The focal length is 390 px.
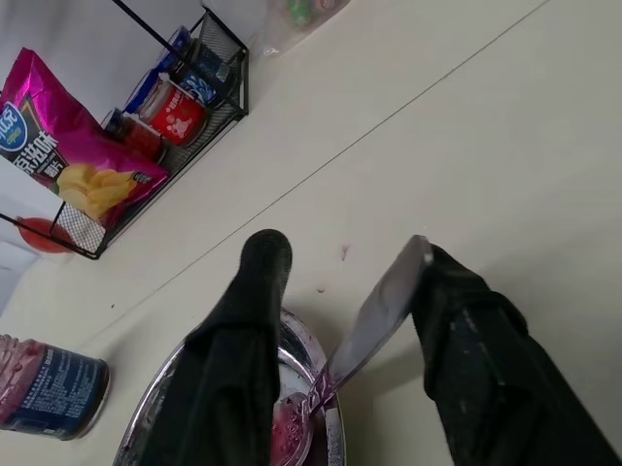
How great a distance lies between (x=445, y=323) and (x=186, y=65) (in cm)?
43.1

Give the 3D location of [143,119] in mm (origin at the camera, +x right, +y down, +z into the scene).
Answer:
(-191, -133, 444)

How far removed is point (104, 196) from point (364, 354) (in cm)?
44.4

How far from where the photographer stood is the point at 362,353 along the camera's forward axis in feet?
0.349

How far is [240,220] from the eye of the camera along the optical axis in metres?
0.282

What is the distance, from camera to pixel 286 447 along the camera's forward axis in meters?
0.137

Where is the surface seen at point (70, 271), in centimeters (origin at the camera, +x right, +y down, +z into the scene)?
(-36.4, 5.8, 58.2)

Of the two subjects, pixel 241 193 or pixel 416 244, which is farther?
pixel 241 193

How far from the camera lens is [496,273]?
0.421ft

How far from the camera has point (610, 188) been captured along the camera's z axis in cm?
11.7

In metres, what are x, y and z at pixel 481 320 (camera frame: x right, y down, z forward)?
(0.030, 0.015, 0.065)

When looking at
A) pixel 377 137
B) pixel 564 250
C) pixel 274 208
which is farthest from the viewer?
pixel 274 208

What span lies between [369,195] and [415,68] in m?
0.092

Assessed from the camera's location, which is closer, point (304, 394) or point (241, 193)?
point (304, 394)

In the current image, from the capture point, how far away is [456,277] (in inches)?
3.01

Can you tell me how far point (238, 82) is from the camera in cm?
44.7

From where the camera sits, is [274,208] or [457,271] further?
[274,208]

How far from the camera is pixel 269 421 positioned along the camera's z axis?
72 millimetres

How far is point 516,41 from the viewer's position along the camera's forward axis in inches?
7.13

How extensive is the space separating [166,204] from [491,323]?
0.404 metres

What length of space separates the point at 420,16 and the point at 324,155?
0.117 meters

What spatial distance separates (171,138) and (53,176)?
139 mm

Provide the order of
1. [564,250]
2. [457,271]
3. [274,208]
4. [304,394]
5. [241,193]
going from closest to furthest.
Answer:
1. [457,271]
2. [564,250]
3. [304,394]
4. [274,208]
5. [241,193]
